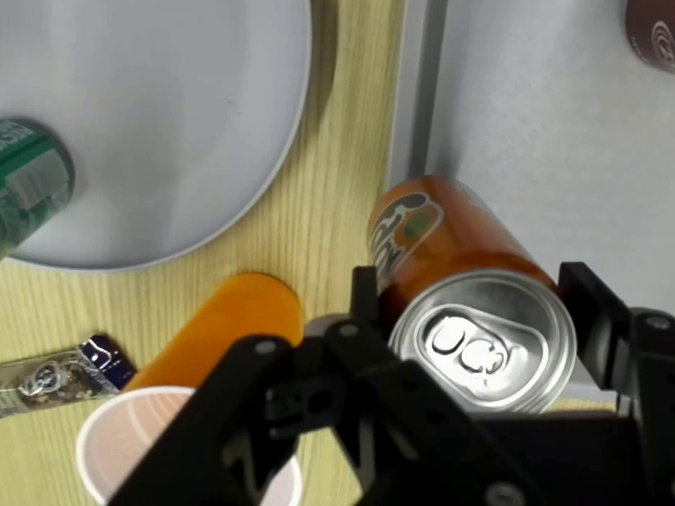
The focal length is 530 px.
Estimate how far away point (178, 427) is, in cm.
9.0
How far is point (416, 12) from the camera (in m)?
0.234
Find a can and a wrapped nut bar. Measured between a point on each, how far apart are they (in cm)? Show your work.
Can: pixel (455, 230), depth ≈ 16.4 cm
Wrapped nut bar: pixel (33, 383), depth ≈ 33.2 cm
Offset across the image ≈ 25.5 cm
Depth offset = 33.2 − 16.4 = 16.8 cm
Total distance = √(offset across the image² + depth offset²) = √(25.5² + 16.8²) = 30.5 cm
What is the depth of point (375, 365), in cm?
10.4
